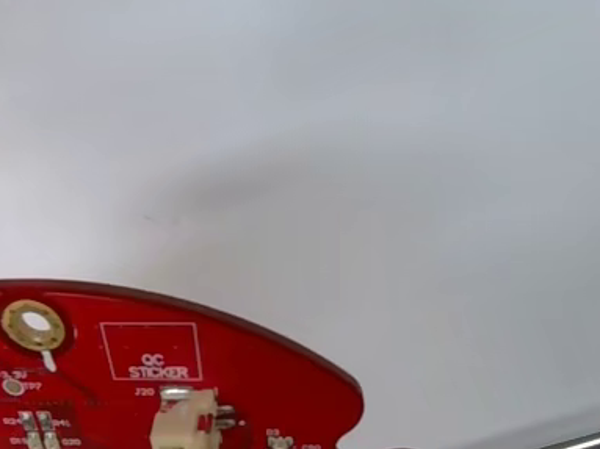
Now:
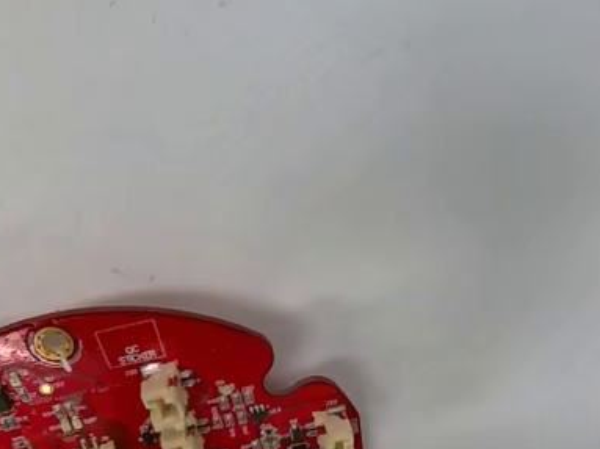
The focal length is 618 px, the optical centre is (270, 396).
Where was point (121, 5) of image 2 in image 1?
[145, 29]
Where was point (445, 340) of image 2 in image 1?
[403, 250]
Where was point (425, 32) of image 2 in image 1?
[367, 23]
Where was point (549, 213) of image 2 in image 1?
[472, 148]
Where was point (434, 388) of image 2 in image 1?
[398, 288]
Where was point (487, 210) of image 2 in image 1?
[426, 150]
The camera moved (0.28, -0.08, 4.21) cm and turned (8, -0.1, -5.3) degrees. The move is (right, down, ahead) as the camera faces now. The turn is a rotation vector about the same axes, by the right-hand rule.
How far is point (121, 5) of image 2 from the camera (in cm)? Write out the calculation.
In image 1: (145, 29)
Lens distortion: too large to triangulate
Depth by eye ≈ 8.7 cm
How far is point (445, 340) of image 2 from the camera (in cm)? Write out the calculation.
In image 1: (403, 250)
Lens distortion: small
Without the rotation = (403, 250) rotated by (-8, 0.1, 5.3) degrees = (410, 351)
Disparity in x = 410 - 445 = -35 px
Pixels from centre = 410 - 270 = 140 px
Depth = (focal length · move right - pixels from centre · move ahead) / disparity = (618 · 0.28 - 140 · 4.21) / (-35) = (173.04 - 589.4) / (-35) = -416.36 / (-35) = 11.9 cm
